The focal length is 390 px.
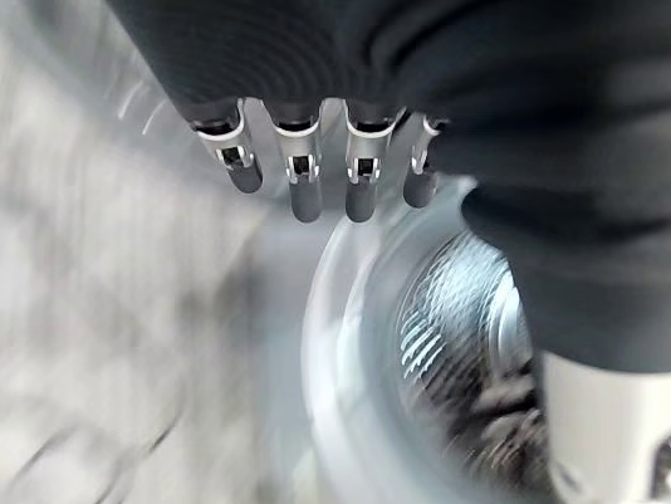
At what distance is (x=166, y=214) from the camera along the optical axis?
71.2 cm

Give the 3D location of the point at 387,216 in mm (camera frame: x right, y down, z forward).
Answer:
(59, -39, 442)

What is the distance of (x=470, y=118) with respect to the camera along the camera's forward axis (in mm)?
70

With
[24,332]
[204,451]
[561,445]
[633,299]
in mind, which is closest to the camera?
[633,299]

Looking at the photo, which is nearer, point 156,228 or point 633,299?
point 633,299

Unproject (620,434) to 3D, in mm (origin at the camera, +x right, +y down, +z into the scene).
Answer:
(82, 52, 108)

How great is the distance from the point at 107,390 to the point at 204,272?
0.240 metres

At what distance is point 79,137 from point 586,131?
76.7 cm

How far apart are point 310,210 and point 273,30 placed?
0.132m

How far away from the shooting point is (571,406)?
0.102m

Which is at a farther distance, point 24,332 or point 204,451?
point 204,451

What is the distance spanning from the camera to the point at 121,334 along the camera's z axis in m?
0.622

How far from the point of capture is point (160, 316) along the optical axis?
0.663 meters

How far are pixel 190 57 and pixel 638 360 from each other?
0.351 ft

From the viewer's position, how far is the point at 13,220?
22.60 inches

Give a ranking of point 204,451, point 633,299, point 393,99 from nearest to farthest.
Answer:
1. point 633,299
2. point 393,99
3. point 204,451

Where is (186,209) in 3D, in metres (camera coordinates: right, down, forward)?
(-0.276, -0.078, 0.738)

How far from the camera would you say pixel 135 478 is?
58.8 cm

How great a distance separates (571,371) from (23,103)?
0.790 metres

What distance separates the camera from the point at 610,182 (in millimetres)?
54

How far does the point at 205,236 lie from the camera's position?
746mm

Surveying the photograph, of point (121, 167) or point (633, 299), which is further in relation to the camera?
point (121, 167)
